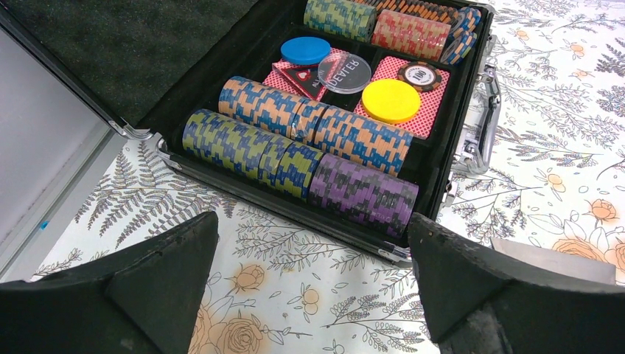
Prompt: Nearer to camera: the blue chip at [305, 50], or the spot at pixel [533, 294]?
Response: The spot at pixel [533, 294] is closer to the camera.

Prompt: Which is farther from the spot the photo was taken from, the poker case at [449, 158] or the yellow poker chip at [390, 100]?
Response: The yellow poker chip sits farther back.

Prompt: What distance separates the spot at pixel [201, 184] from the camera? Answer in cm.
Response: Maybe 25.6 cm.

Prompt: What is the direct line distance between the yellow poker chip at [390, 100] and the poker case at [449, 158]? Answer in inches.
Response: approx 3.0 in

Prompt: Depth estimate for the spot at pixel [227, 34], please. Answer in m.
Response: It's 0.304 m away.

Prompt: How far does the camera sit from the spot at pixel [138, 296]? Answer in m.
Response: That's 0.084 m.

